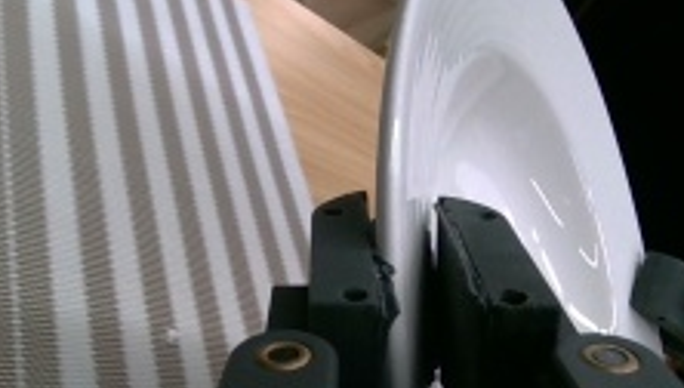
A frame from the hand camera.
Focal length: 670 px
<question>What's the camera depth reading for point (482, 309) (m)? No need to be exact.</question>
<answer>0.08 m</answer>
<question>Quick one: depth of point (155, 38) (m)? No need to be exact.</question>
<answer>0.33 m</answer>
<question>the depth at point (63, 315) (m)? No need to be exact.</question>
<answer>0.20 m</answer>
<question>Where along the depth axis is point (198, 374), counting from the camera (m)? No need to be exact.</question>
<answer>0.23 m</answer>
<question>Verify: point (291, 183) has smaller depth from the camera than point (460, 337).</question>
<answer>Nope</answer>
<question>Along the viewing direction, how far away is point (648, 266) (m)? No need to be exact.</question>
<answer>0.24 m</answer>
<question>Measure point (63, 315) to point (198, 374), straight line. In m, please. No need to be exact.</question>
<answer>0.05 m</answer>
